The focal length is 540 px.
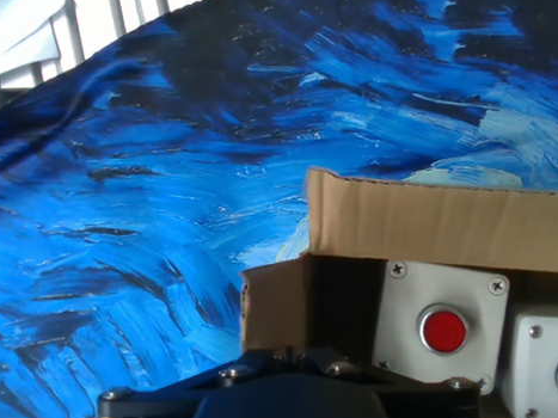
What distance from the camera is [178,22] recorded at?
0.437 metres

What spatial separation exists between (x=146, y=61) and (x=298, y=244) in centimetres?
19.2

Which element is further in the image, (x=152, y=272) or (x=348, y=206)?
(x=152, y=272)

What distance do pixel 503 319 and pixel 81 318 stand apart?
1.065ft

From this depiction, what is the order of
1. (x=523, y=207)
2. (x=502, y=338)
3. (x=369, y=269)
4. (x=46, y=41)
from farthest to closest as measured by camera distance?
(x=46, y=41) → (x=369, y=269) → (x=502, y=338) → (x=523, y=207)

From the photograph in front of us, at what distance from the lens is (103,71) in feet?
1.449

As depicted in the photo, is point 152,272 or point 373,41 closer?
point 373,41

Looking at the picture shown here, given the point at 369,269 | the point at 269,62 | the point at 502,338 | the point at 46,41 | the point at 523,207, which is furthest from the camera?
the point at 46,41

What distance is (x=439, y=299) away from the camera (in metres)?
0.323

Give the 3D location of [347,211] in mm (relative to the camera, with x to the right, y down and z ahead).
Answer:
(33, 1, 259)

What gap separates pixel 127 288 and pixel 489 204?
1.004ft

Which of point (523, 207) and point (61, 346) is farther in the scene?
point (61, 346)

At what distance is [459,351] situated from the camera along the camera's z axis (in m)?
0.320

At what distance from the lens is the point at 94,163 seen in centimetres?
44.9

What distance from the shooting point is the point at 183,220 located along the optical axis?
43.7 centimetres

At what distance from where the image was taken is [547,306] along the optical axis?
0.349 metres

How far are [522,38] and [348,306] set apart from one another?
0.781 feet

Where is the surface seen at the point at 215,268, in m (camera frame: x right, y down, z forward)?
(-0.050, 0.047, 0.432)

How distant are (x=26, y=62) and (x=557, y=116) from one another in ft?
1.389

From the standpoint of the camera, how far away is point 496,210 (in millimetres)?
242

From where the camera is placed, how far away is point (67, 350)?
0.453 meters

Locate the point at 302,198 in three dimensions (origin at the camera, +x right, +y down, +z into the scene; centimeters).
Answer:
(1.9, -0.8, 42.4)

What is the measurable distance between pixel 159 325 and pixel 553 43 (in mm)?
373
